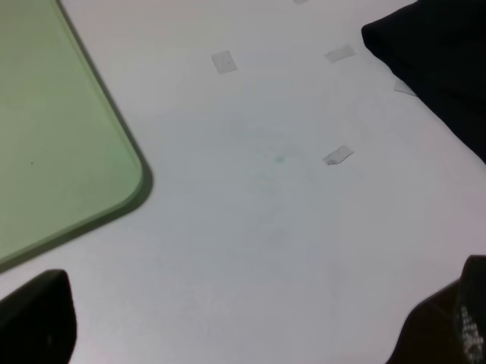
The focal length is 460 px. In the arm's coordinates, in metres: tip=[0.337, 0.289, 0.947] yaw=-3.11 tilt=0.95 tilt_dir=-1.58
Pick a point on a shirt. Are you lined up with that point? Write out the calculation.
Shirt: pixel (432, 53)
Spot straight below the gripper: below the image
Offset right in the image ~ 0.191 m
Offset up in the image ~ 0.309 m
Image right, in the arm's axes = (cos(yaw), sin(yaw)) = (cos(-3.11), sin(-3.11)) = (-1.000, -0.032)
Image up, in the arm's axes = (-sin(yaw), cos(yaw)) = (0.032, -1.000)
Move = offset right * image right + offset up * image up = 0.191 * (-1.000, -0.032) + 0.309 * (0.032, -1.000) = (-0.181, -0.315) m
Target = tip + move = (0.337, 0.289) + (-0.181, -0.315) = (0.156, -0.026) m
Distance to move = sqrt((-0.181)**2 + (-0.315)**2) = 0.363 m
Lined up (within 0.02 m)? 0.363 >= 0.02, so no
